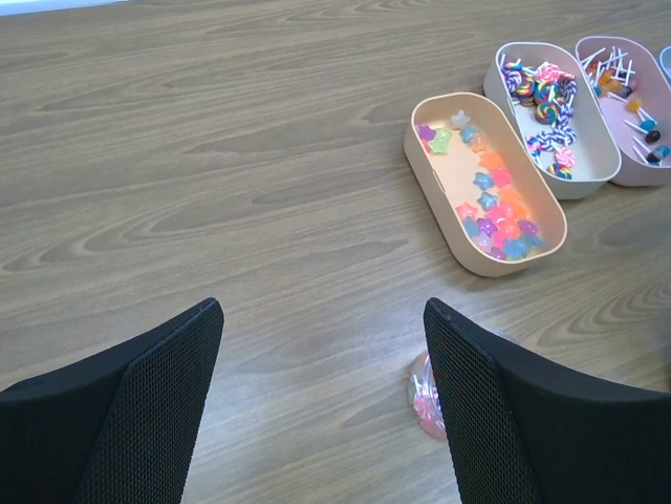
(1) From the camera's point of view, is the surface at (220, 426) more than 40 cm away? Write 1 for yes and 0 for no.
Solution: 0
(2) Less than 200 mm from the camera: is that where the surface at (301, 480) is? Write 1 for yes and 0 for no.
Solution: 0
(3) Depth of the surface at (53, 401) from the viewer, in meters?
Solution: 0.06 m.
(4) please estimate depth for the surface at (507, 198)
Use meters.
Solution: 0.42 m.
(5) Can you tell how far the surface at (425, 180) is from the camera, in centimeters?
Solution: 40 cm.
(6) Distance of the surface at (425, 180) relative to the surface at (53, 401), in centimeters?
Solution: 37 cm.
